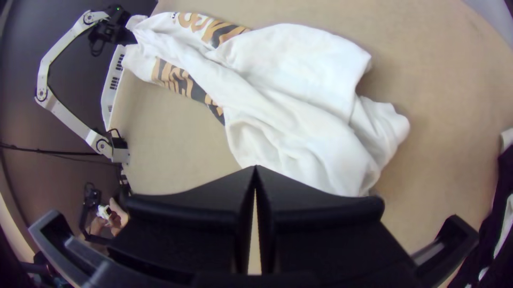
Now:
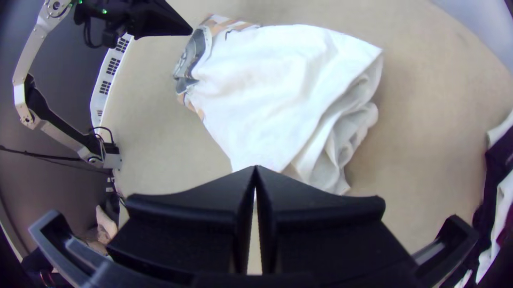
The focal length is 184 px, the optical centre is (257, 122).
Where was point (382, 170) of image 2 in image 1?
[386, 173]
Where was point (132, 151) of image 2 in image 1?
[140, 146]
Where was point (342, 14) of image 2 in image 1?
[345, 2]
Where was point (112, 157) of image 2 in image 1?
[120, 152]
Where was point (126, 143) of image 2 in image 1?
[134, 138]
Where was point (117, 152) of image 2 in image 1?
[125, 146]
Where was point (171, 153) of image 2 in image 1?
[175, 149]
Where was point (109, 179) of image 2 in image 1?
[122, 172]
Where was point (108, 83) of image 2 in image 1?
[118, 79]
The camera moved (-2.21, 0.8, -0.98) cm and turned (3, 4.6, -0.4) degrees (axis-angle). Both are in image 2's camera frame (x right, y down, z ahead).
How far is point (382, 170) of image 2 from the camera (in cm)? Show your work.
Same point in image 1: (386, 173)
Lens distortion: too large to triangulate
Depth: about 17.7 cm
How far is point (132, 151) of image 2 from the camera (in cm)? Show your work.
Same point in image 1: (140, 146)
Lens distortion: too large to triangulate
Depth: about 41.5 cm
